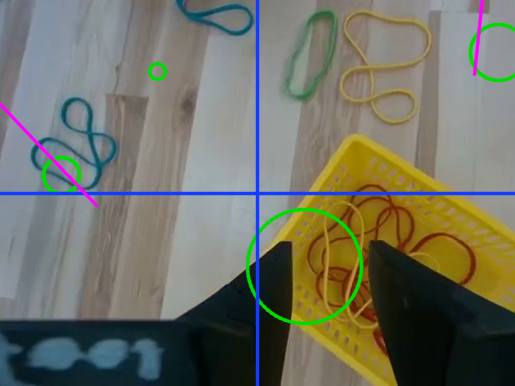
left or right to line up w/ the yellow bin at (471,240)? Right
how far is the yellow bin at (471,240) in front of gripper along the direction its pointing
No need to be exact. ~11 centimeters
